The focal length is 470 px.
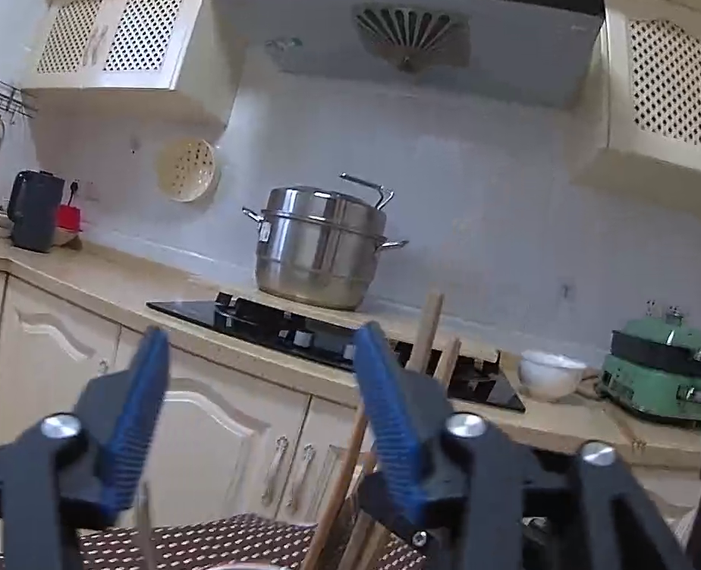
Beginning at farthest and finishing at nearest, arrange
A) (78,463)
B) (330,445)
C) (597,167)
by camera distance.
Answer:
(597,167), (330,445), (78,463)

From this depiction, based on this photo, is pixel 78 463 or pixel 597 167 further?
pixel 597 167

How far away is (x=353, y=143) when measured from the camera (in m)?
1.343

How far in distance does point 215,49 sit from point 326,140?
44.8cm

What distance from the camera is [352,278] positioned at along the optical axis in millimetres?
1023

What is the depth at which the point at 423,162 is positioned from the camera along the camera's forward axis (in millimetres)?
1298

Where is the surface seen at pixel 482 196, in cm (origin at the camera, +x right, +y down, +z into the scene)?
(37.6, -23.5, 125.9)

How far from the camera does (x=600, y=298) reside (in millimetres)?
1179

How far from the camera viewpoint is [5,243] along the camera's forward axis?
1095 millimetres

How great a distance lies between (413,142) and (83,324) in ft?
3.278

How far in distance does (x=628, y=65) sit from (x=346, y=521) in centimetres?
110.7

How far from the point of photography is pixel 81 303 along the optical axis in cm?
86.8

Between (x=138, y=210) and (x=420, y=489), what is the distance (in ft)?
5.388

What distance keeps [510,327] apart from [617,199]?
47.5 centimetres

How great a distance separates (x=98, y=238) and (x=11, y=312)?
0.683 meters

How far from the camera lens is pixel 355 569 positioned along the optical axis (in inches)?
7.29

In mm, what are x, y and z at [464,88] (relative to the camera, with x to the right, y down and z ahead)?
(354, -555, 1256)

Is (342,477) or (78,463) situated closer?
(78,463)

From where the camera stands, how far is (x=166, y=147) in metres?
1.449

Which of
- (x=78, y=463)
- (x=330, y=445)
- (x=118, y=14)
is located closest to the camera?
(x=78, y=463)

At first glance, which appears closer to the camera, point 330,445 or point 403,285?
point 330,445

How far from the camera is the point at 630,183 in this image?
1058 millimetres

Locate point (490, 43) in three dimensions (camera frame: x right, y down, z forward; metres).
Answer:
(0.371, -0.571, 1.009)
